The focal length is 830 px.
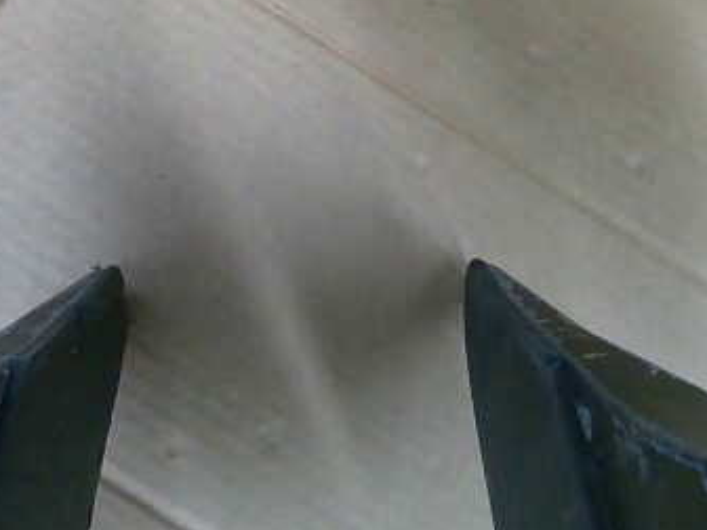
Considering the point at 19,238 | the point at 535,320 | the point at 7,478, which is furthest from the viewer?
the point at 19,238

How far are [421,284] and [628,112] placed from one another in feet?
0.170

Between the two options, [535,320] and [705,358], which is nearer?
[535,320]

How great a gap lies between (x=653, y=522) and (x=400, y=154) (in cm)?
9.1

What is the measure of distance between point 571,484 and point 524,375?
0.065 feet

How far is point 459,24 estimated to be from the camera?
15.5cm

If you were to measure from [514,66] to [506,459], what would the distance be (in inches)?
2.89

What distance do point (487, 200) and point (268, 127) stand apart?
0.043m

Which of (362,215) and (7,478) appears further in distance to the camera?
(362,215)

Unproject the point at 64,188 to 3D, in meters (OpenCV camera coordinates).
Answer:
(-0.053, -0.014, 0.147)

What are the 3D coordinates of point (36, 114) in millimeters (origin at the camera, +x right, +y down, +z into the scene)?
(-58, -28, 147)

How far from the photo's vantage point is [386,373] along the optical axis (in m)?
0.153

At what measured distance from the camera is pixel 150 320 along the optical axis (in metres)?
0.149

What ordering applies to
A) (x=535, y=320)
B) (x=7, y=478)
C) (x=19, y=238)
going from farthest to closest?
(x=19, y=238) → (x=535, y=320) → (x=7, y=478)

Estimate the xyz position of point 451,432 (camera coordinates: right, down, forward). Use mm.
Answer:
(18, 30, 155)

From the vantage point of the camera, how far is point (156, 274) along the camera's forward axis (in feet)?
0.490

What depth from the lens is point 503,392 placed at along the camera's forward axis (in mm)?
126

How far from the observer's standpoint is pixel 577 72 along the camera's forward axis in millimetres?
158

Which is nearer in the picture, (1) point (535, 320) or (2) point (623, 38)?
(1) point (535, 320)

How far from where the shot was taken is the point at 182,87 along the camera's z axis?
15.0 centimetres

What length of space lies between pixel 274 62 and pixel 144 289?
48 mm

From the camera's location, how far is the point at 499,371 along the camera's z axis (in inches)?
5.01

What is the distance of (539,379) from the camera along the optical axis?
0.107 meters
